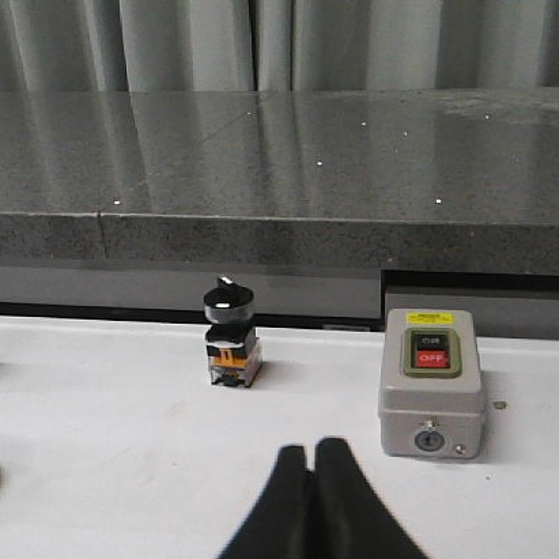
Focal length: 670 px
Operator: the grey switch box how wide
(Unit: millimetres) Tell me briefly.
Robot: Probably around 55 millimeters.
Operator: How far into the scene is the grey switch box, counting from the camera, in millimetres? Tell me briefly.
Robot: That's 373 millimeters.
